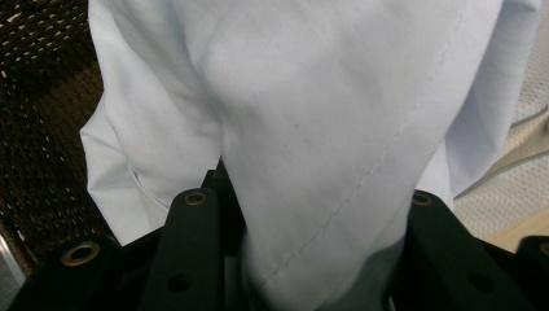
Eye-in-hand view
spatial distance the cloth near (x=311, y=130) to the basket wall near (x=39, y=97): 0.395 m
spatial distance the spot at pixel (x=392, y=80) to the spot at pixel (x=39, y=104): 0.406 m
spatial distance the spot at pixel (x=13, y=231) to the spot at pixel (x=190, y=249): 0.257 m
spatial distance the spot at pixel (x=427, y=241) to the spot at pixel (x=416, y=210): 0.012 m
the cloth near (x=311, y=130) depth value: 0.059 m
